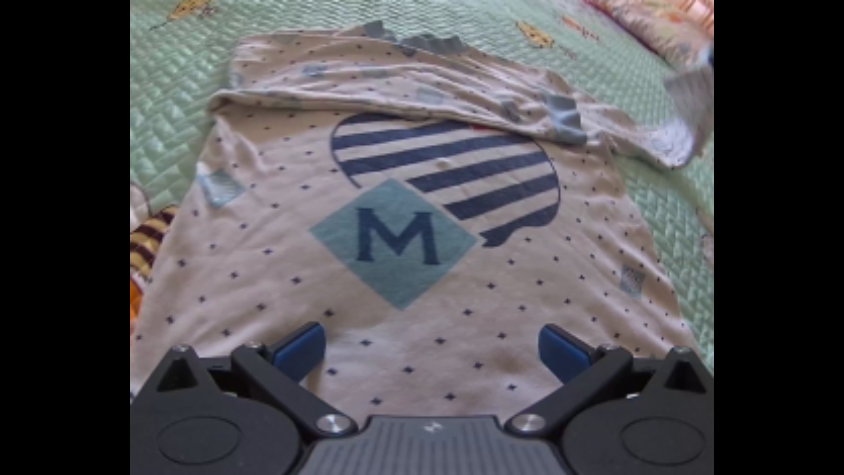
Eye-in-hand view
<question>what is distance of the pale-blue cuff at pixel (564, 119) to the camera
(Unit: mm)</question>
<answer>287 millimeters</answer>
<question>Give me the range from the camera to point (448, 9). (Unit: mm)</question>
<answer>450 millimeters</answer>
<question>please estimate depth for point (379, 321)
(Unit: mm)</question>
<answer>160 millimeters</answer>
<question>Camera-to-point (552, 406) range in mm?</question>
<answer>64 millimeters</answer>
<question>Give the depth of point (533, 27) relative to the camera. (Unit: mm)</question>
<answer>515 millimeters</answer>
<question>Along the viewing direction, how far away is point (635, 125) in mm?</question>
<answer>381 millimeters</answer>
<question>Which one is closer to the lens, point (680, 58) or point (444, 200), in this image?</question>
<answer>point (444, 200)</answer>
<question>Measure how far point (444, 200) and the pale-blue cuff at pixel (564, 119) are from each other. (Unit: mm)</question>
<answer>172 millimeters</answer>
